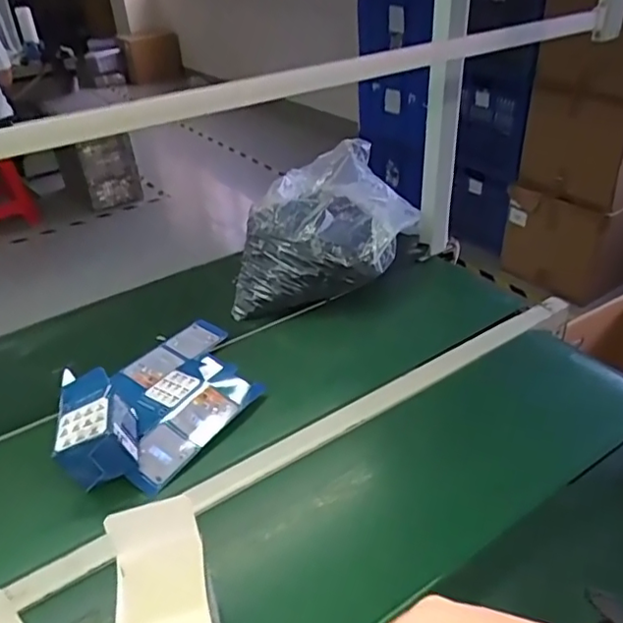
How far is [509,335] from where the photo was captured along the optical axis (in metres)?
1.003

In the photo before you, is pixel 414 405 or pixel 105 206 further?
pixel 105 206

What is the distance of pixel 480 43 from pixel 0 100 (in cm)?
226.0

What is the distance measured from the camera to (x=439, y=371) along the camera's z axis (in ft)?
3.065

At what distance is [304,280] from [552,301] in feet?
1.484

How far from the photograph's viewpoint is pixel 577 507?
69.0cm

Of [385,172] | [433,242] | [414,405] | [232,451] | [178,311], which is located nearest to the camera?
[232,451]

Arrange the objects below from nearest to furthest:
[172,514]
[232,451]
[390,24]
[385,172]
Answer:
[172,514] < [232,451] < [390,24] < [385,172]

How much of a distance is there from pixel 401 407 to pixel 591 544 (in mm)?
328

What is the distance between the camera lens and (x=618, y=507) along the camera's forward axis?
2.269ft

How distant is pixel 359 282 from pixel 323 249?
0.312ft

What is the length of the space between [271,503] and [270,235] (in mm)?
478

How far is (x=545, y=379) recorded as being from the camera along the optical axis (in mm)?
979

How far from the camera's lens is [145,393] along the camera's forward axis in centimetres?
88.1

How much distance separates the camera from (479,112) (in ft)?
7.035

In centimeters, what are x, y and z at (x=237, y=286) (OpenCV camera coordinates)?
(-13.7, -4.6, 106.3)

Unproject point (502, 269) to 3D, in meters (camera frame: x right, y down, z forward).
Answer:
(0.750, -0.164, 2.266)

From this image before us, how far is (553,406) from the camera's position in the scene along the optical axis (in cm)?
97.6

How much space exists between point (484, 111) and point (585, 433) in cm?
150.6

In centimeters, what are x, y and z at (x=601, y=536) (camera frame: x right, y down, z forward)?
(33.5, 25.9, 66.5)

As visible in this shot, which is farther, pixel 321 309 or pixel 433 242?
pixel 433 242

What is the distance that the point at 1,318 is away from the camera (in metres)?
2.585

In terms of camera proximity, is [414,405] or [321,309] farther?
[321,309]
